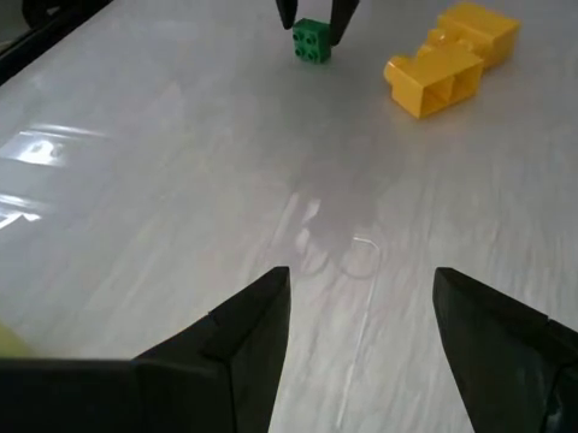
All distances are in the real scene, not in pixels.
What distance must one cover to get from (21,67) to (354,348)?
51.5 cm

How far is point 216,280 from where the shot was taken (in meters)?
0.255

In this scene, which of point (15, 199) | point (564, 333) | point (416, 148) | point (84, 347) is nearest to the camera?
point (564, 333)

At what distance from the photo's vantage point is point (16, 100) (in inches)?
17.11

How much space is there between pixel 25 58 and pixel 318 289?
0.482 m

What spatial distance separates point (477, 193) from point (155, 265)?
229 millimetres

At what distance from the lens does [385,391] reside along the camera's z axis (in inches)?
7.79

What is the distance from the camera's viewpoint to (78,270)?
0.278 meters

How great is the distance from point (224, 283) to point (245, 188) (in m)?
0.082

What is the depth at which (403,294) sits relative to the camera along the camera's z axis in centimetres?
23.0

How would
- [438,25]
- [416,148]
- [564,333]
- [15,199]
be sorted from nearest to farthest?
[564,333] < [416,148] < [15,199] < [438,25]

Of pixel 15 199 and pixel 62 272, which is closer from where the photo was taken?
pixel 62 272

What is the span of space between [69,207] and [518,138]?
0.359 m

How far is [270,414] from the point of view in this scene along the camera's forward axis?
87 mm

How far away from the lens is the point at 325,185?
29.3 centimetres

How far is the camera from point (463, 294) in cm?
8.3

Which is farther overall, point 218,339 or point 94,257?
point 94,257

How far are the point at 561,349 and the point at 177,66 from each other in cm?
44.8

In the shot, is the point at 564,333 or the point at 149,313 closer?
the point at 564,333

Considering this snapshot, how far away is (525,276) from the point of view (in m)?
0.224

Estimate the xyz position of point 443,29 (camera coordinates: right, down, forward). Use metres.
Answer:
(0.146, -0.177, 0.357)

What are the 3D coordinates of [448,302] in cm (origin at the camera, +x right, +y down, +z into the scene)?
(3.8, 2.1, 9.0)

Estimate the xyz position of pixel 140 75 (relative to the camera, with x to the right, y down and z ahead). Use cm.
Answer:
(-16.0, -15.3, 43.2)
